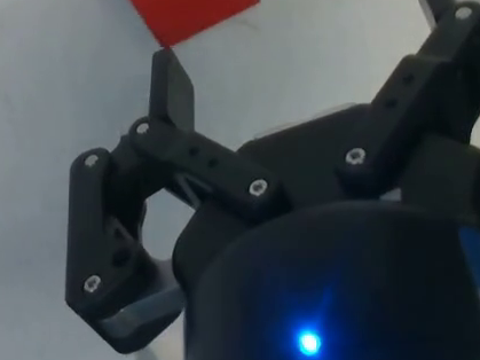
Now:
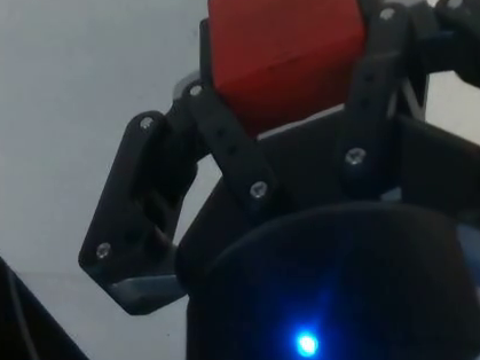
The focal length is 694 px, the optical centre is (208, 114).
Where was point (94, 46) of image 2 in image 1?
out of view
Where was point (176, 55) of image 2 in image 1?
out of view
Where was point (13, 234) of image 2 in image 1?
out of view
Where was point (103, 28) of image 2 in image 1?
out of view
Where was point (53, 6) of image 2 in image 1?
out of view
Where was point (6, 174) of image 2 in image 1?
out of view
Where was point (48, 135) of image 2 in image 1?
out of view
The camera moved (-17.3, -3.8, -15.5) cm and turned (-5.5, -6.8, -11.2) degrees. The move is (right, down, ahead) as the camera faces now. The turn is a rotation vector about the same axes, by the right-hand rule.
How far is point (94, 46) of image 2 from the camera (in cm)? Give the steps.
Match in image 1: out of view, so can't triangulate
Depth ≈ 52.1 cm
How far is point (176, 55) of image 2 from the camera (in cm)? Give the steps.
Match in image 1: out of view, so can't triangulate
Depth ≈ 52.2 cm
